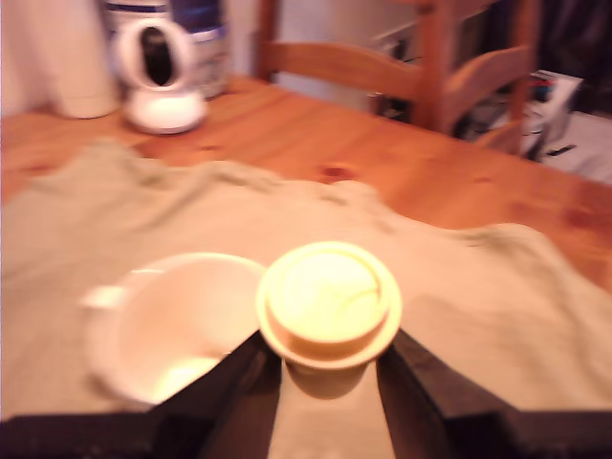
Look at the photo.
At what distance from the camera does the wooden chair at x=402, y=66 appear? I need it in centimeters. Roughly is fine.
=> That's 65 centimeters.
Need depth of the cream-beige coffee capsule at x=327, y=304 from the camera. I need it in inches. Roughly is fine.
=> It's roughly 4 inches from the lens.
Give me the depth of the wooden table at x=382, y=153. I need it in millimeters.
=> Estimated at 486 millimeters.
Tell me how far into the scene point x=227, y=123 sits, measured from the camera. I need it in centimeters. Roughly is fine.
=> Roughly 53 centimeters.
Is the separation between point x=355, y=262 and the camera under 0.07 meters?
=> No
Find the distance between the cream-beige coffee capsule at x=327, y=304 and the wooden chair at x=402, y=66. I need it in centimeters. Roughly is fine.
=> About 62 centimeters apart.
